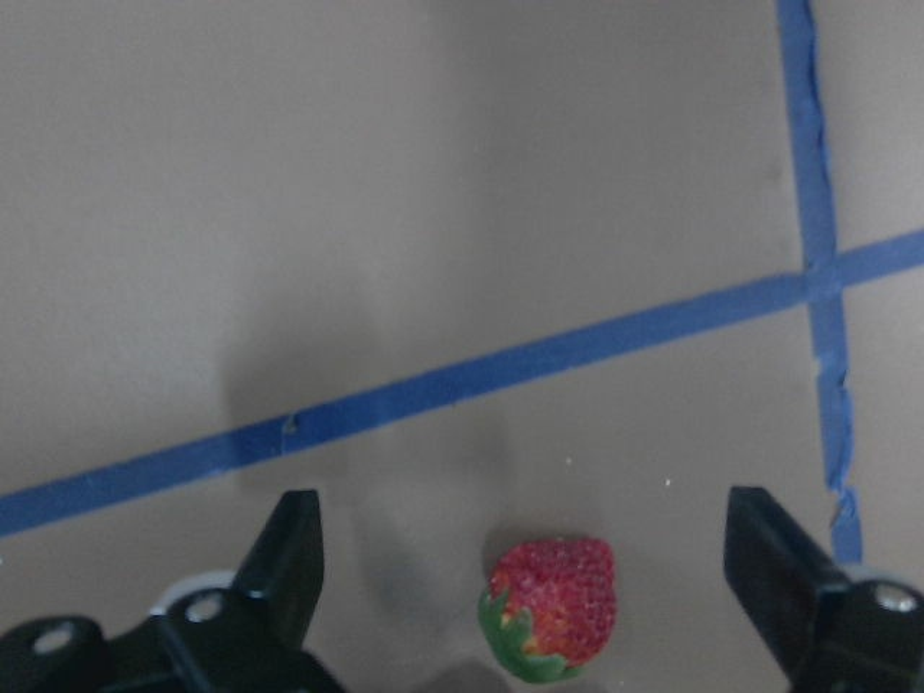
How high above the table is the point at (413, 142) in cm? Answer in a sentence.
It's 0.0 cm up.
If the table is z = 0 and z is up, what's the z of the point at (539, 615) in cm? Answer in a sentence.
Its height is 2.5 cm.
